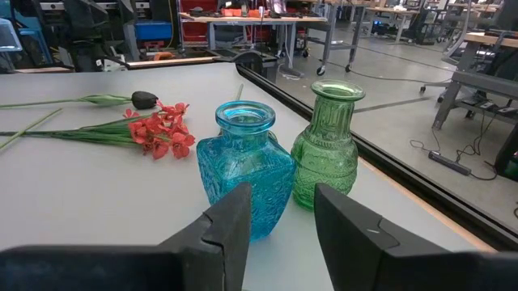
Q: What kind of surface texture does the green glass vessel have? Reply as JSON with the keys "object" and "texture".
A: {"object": "green glass vessel", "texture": "raised, embossed pattern"}
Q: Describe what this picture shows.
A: A dark two-fingered gripper reaches toward two glass vases on a white table, with artificial-looking flowers lying to the left and a workshop-like room behind.
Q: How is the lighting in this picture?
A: Bright and fairly even
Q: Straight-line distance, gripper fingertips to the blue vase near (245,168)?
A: About 3.5 in
